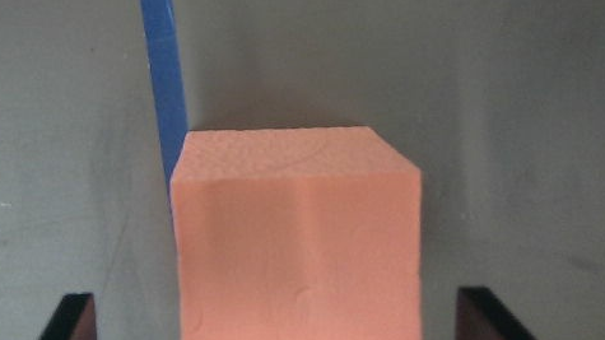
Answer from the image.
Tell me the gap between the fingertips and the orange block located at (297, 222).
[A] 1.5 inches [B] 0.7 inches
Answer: A
